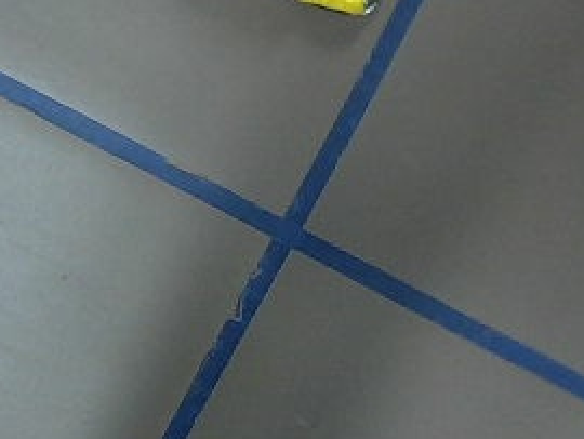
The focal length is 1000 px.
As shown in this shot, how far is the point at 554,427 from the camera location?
1.599 ft

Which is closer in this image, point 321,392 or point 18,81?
point 18,81

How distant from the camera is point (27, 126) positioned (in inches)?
17.25

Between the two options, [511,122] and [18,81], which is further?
[511,122]

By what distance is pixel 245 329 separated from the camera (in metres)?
0.46

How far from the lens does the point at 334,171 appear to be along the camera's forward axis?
18.01 inches

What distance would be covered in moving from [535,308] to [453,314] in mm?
38

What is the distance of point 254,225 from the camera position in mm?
457

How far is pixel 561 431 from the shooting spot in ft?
1.60

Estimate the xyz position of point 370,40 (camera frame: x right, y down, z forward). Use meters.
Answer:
(0.035, -0.080, 0.450)

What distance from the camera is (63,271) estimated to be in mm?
450

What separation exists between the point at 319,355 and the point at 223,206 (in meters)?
0.08

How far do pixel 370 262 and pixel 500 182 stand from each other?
0.07 meters

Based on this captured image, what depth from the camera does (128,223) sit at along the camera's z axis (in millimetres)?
450

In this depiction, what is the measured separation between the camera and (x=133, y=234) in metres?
0.45

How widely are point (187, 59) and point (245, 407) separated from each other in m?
0.16

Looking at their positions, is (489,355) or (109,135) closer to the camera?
(109,135)

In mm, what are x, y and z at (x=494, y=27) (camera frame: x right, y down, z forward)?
(90, -86, 455)

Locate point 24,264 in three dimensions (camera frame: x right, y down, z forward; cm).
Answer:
(-12.1, 2.1, 44.8)

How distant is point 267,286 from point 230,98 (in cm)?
8.8

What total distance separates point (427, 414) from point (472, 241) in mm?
83
